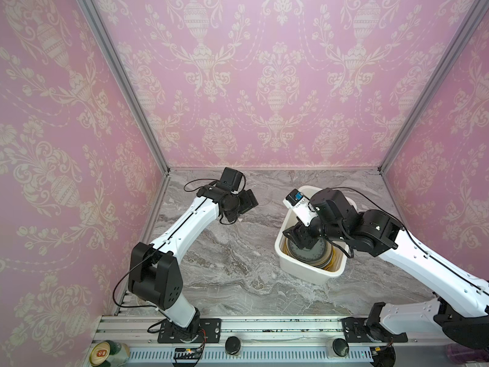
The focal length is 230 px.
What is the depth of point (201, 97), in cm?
95.8
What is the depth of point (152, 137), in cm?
108.7
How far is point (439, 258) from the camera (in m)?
0.42
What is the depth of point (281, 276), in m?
0.88
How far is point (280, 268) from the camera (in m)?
0.89
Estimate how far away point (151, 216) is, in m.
1.10
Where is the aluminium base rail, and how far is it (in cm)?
(320, 336), 75.0 cm
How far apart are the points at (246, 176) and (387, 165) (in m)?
0.76
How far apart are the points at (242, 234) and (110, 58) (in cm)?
82.1
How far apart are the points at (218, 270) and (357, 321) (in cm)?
52.6
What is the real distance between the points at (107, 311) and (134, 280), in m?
0.53
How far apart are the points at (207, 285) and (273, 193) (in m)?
0.52
